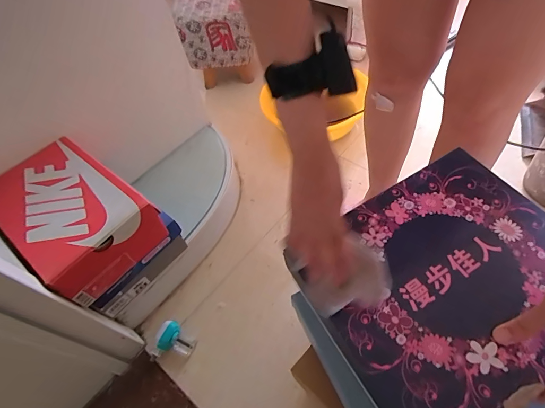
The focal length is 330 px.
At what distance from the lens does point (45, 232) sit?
61.9cm

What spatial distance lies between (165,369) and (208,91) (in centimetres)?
103.6

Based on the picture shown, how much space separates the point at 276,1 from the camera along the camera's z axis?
1.060 ft

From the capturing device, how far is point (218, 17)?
3.869ft

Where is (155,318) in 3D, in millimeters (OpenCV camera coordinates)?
(-293, 288, 858)

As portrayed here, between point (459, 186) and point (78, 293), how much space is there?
655 millimetres

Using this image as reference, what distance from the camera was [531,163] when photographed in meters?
0.88

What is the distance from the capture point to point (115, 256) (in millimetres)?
643

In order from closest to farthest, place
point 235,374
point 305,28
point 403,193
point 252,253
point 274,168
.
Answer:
point 305,28
point 403,193
point 235,374
point 252,253
point 274,168

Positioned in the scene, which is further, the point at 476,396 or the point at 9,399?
the point at 9,399

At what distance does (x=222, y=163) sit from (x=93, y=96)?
17.25 inches

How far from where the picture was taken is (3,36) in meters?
0.49

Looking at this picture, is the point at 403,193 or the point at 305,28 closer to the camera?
the point at 305,28

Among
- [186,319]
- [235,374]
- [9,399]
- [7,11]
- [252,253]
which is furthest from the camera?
[252,253]

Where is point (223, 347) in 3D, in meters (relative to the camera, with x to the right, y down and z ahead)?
(-0.113, 0.337, 0.786)

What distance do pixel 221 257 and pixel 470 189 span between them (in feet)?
2.21

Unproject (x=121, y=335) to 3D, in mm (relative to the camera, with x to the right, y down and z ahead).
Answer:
(-330, 289, 754)

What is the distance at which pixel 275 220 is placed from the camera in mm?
965

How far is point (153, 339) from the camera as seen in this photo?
80.5 centimetres

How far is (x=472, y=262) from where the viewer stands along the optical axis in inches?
14.67

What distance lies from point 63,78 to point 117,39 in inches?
7.14

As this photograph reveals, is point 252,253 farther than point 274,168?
No

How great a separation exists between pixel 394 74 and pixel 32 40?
59.4 centimetres
